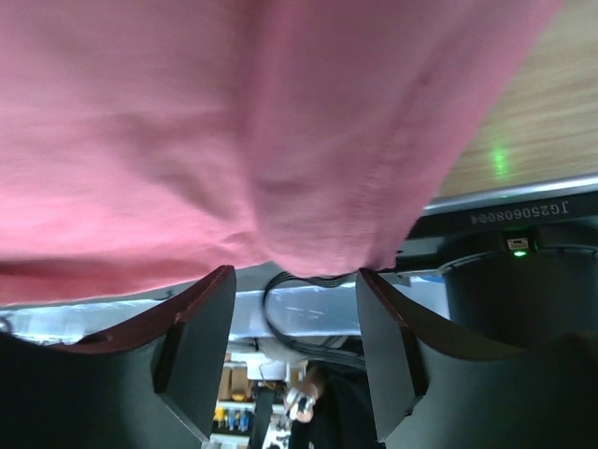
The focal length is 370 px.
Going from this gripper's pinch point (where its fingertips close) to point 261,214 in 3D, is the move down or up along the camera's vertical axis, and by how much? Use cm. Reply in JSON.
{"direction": "up", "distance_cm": 2.1}

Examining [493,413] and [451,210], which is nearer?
[493,413]

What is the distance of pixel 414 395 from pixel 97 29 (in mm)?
97

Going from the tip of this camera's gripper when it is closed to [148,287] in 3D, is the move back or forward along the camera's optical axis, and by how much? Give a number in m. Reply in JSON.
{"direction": "forward", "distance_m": 0.063}

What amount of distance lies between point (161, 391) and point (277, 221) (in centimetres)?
5.9

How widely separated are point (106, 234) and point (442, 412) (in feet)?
0.585

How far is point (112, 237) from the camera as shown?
0.192 metres

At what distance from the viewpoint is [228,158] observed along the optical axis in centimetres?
12.1

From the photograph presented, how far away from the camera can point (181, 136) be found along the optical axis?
4.30 inches

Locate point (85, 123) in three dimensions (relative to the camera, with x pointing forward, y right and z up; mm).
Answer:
(103, -61, 29)

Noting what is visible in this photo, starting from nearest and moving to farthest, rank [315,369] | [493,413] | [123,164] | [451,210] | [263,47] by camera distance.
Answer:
[493,413]
[263,47]
[123,164]
[451,210]
[315,369]

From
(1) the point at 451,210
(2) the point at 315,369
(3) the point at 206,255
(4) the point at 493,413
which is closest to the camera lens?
(4) the point at 493,413

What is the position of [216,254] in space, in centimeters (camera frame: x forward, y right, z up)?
(19.8, -4.6, -1.7)

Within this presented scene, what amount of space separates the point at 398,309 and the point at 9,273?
0.839 ft

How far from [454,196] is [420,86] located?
0.269 feet

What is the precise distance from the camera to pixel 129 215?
0.548ft

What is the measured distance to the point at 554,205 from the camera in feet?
0.454

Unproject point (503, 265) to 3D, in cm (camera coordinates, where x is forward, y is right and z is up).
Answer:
(14.3, 8.0, -1.6)

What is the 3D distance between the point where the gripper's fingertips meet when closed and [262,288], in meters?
0.148

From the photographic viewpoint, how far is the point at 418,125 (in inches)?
3.37

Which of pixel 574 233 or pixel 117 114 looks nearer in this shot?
pixel 117 114

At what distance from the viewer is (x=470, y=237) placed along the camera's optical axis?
154 mm

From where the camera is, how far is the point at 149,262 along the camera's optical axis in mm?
215

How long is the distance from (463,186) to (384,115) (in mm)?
73

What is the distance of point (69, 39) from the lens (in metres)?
0.076

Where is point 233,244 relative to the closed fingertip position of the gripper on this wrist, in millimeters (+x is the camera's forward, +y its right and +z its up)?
(36, -31, 8)

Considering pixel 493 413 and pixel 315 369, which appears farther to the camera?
pixel 315 369
